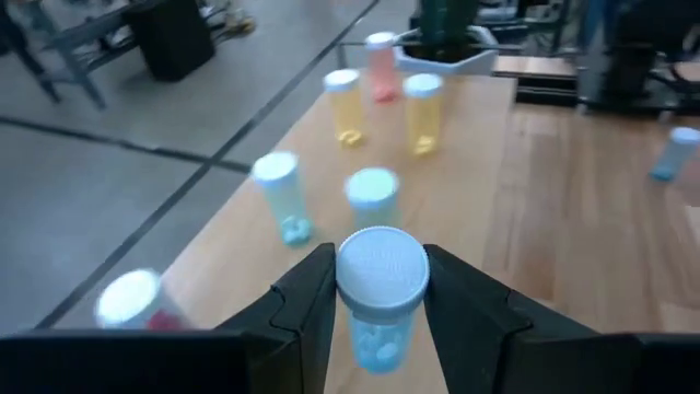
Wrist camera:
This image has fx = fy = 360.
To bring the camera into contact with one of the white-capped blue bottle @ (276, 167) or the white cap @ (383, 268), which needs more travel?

the white-capped blue bottle

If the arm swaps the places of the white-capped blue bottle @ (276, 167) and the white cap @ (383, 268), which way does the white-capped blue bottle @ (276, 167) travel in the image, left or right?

right

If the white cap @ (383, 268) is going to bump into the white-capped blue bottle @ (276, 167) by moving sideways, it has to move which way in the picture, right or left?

left

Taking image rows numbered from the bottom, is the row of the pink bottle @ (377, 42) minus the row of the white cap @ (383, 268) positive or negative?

positive

